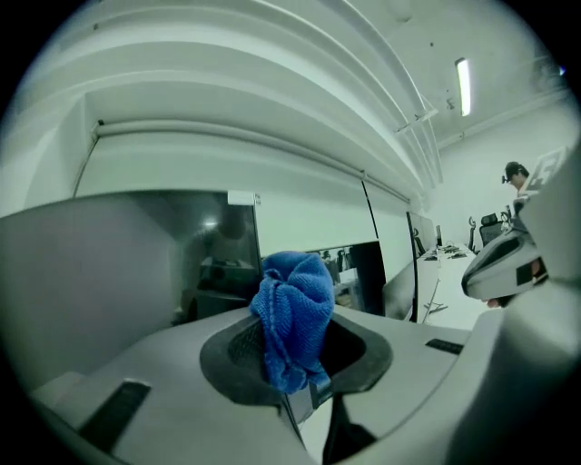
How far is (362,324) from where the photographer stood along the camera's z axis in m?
0.070

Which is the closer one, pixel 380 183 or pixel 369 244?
pixel 369 244

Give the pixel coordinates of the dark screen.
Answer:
(109, 263)

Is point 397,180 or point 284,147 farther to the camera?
point 397,180

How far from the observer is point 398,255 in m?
1.179

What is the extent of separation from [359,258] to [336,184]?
504 mm

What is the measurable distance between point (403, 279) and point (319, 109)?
1.019 m

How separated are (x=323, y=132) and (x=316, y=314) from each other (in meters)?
0.867

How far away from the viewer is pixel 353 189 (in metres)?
0.981

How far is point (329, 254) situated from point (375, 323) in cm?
62.2

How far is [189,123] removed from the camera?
41.4cm

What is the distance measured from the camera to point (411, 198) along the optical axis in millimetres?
1911

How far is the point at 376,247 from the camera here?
95.2 cm

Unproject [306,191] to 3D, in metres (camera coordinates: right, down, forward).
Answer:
(0.078, -0.224, 0.704)

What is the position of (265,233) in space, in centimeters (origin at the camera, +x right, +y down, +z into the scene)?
(-10.2, 0.2, 53.0)

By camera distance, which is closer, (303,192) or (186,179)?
(186,179)

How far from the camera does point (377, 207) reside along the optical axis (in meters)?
1.146

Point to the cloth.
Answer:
(292,313)

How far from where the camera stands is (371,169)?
105.9cm
